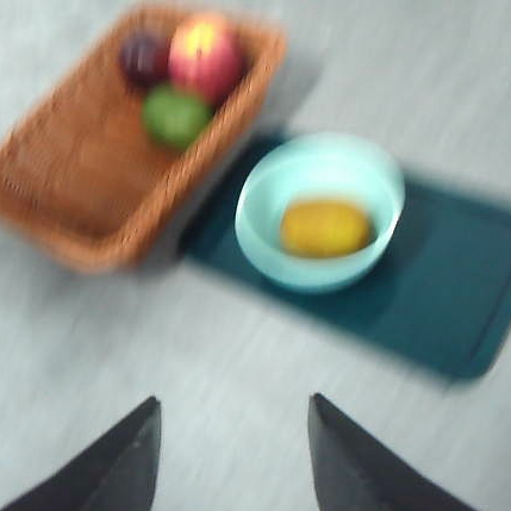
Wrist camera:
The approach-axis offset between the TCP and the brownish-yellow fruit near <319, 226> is 11.3 in.
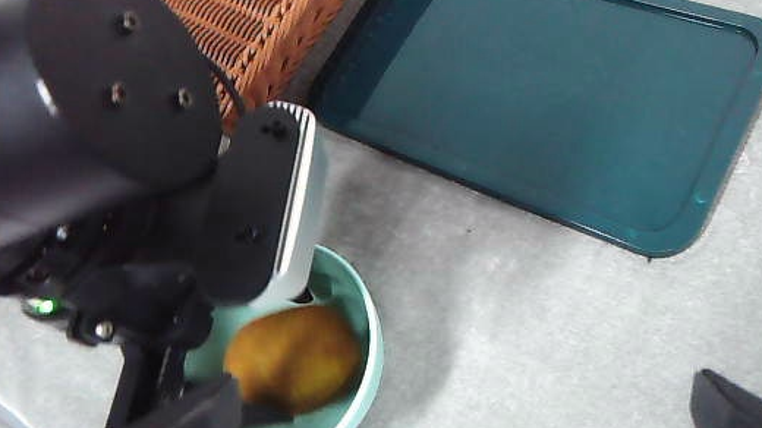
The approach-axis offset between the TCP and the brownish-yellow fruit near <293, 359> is 7.2 in.
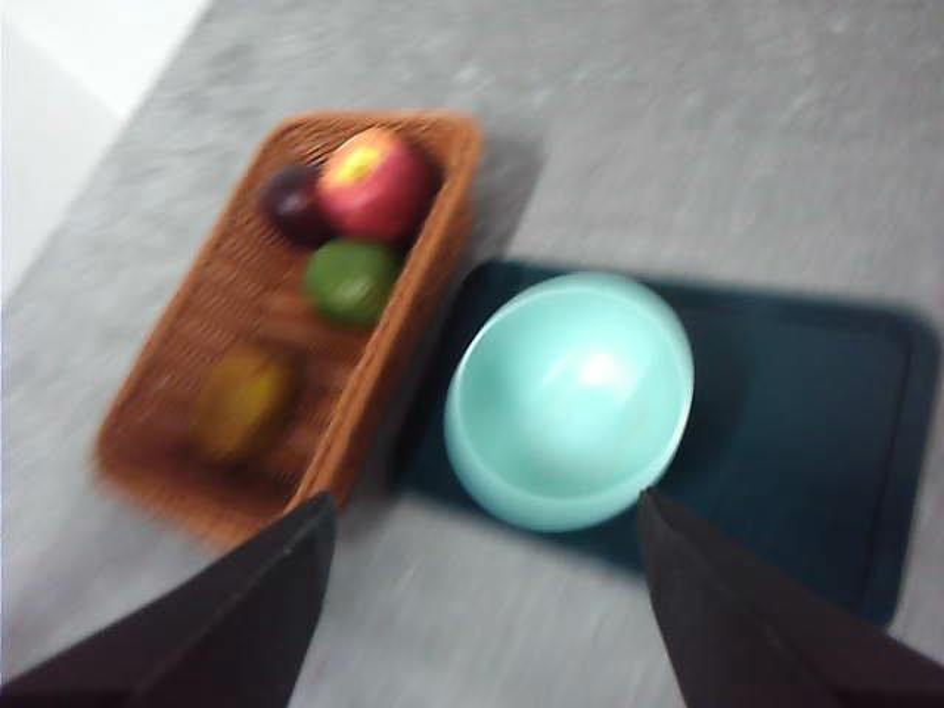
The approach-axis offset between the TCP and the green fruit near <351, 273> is 11.9 in.
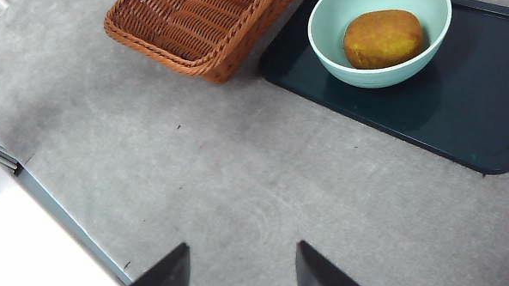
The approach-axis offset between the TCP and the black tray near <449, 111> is 9.1 in.
